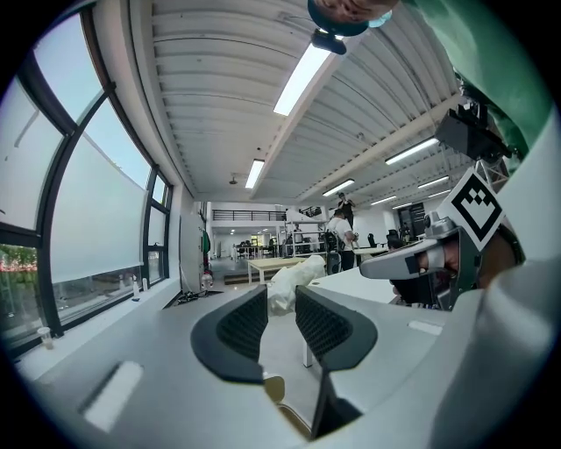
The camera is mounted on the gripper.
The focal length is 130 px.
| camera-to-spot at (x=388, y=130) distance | 1.7 meters. |
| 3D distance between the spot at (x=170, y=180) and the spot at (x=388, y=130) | 4.6 meters. |
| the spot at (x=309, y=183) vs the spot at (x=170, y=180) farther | The spot at (x=309, y=183). |
